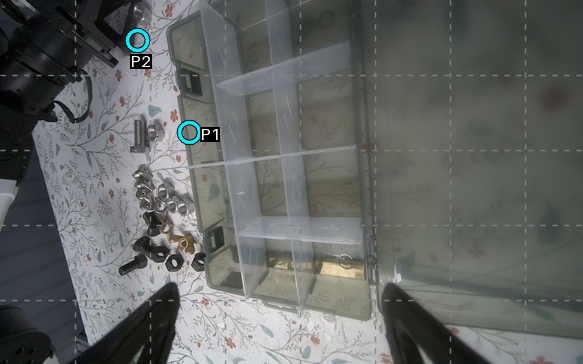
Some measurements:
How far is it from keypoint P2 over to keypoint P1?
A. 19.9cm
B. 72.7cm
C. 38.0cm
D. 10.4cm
A
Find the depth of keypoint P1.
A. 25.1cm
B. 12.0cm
A
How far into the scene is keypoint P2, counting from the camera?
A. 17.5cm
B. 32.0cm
B
